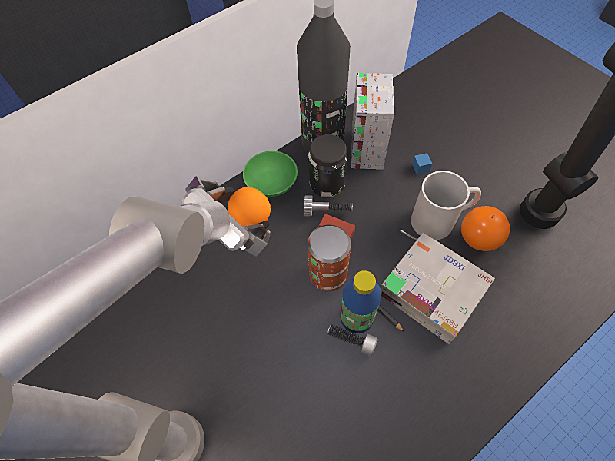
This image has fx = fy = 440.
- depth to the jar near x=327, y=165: 76.9 centimetres
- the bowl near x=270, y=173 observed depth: 88.4 centimetres
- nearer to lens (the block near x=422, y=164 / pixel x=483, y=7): The block near x=422, y=164
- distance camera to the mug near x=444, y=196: 80.4 centimetres
